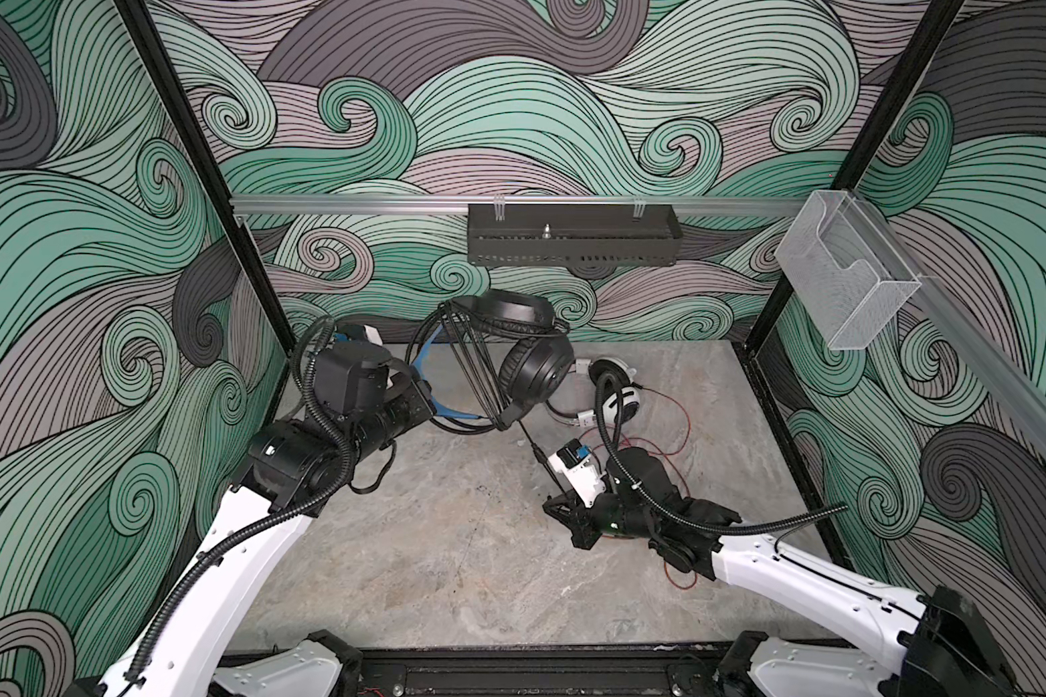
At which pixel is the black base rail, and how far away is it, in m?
(700, 673), 0.762 m
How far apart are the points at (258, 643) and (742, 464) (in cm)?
96.8
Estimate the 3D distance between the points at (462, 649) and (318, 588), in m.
0.273
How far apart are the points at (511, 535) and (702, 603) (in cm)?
35.0
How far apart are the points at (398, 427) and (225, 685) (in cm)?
29.8
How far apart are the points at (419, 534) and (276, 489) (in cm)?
54.8
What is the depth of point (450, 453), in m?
1.042
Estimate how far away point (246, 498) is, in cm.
41.6
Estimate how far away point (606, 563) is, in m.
0.888
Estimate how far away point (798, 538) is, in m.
0.916
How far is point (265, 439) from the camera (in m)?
0.433
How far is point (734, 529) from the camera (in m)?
0.557
